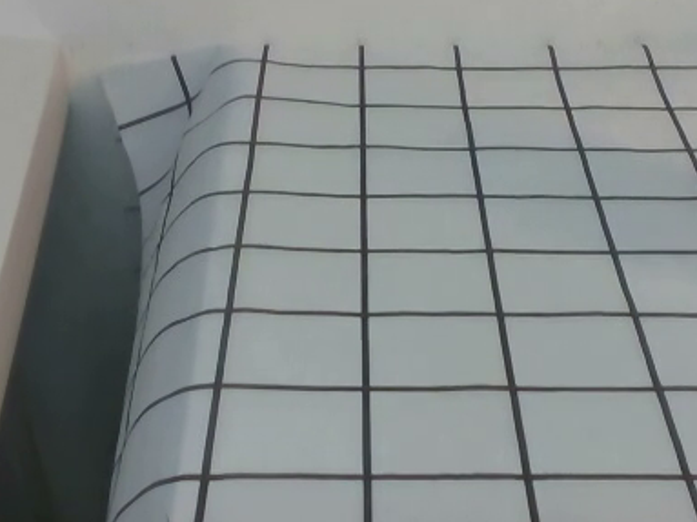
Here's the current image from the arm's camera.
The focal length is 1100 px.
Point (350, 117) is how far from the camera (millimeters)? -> 554mm
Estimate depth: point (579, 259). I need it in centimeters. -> 45.0cm
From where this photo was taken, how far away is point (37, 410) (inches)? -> 28.7in
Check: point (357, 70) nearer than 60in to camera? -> yes
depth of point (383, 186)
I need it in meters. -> 0.499m
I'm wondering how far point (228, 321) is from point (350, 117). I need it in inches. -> 6.9in
